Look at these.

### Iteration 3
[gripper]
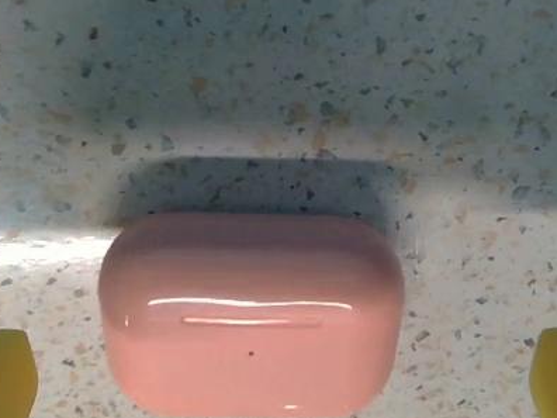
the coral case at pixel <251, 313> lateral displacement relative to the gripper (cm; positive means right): -0.6

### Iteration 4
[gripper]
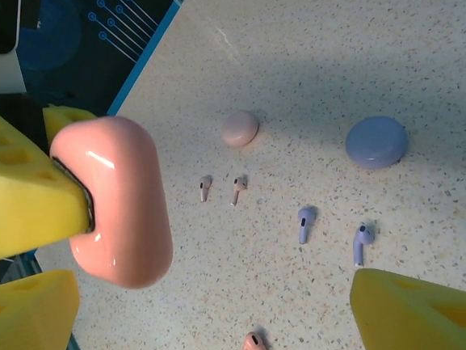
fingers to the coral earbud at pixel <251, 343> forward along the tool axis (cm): 10.6
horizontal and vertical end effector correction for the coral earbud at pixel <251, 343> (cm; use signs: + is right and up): (+3.5, -18.2)
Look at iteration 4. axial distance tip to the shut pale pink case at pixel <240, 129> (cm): 30.0
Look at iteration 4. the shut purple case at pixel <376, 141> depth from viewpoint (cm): 26.9
